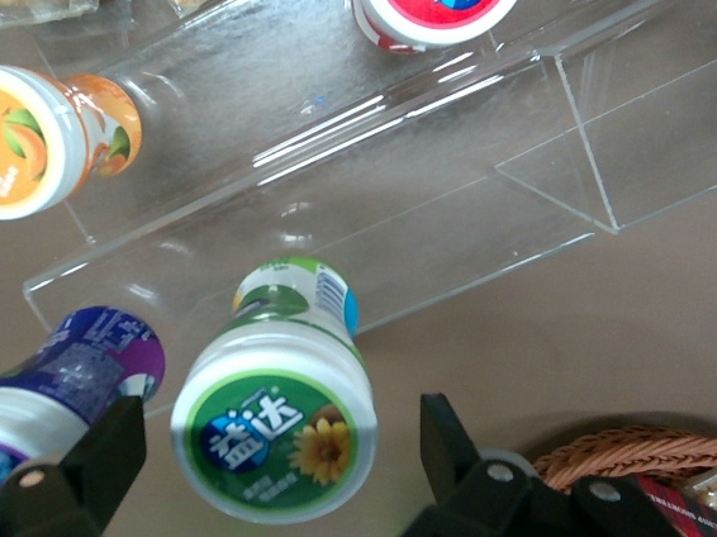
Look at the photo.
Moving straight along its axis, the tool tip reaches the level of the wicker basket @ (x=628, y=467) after 156 millimeters.
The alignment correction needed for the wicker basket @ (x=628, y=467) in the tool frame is 218 millimeters to the right and 125 millimeters down.
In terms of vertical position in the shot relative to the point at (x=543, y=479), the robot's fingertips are further up.
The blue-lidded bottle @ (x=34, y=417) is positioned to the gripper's left.
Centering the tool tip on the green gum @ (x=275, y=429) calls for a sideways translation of 1 millimeter to the left.
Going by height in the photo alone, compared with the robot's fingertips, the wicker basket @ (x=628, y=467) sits lower.
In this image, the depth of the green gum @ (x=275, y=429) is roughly 126 millimeters.
